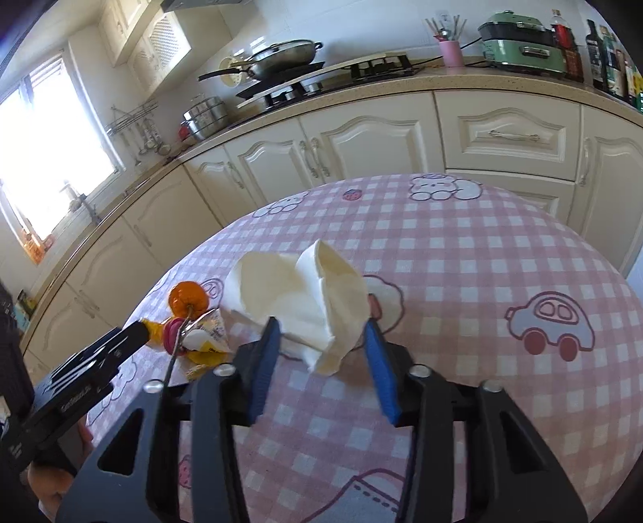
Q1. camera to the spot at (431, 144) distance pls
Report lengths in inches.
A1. about 21.9 in

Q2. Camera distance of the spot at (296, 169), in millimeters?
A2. about 844 mm

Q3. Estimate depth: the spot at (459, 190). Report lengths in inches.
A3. about 8.5 in

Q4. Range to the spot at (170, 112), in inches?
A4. about 55.1 in

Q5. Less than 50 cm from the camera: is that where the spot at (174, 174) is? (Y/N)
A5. N

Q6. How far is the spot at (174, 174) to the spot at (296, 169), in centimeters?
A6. about 75.0 cm

